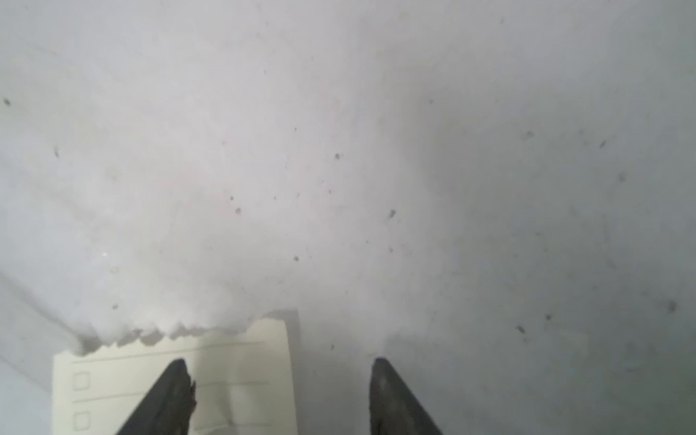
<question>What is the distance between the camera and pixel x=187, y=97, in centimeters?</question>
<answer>10.9 cm</answer>
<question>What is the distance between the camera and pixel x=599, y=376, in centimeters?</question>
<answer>11.6 cm</answer>
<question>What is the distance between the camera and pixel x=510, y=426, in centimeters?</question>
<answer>11.1 cm</answer>
